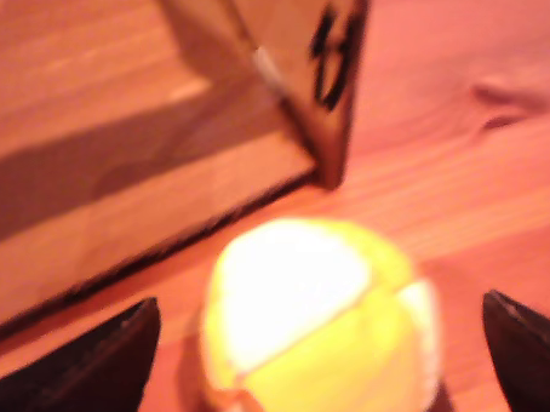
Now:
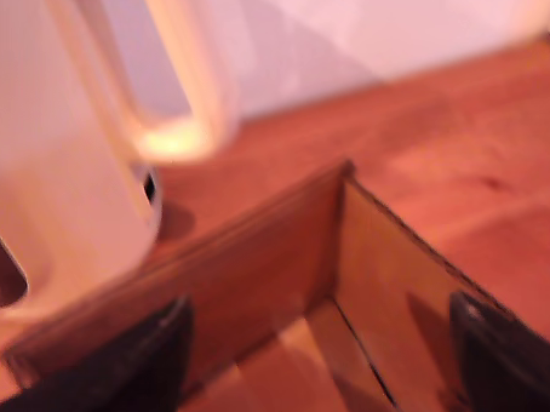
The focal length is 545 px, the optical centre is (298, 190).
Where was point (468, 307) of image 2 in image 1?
on the gripper
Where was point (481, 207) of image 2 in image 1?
out of view
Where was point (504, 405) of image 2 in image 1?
on the gripper
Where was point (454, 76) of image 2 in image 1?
out of view
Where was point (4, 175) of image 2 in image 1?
out of view
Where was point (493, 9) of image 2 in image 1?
out of view
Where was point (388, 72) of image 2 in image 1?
out of view
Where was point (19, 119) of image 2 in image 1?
out of view
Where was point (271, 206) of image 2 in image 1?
out of view
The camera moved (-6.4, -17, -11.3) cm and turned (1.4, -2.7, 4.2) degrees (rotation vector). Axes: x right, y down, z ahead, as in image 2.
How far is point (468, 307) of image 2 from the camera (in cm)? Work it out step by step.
In image 1: it moves with the camera, so can't triangulate
Depth: about 11.7 cm
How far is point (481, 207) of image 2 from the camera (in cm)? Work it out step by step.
In image 1: out of view, so can't triangulate
Depth: about 45.3 cm
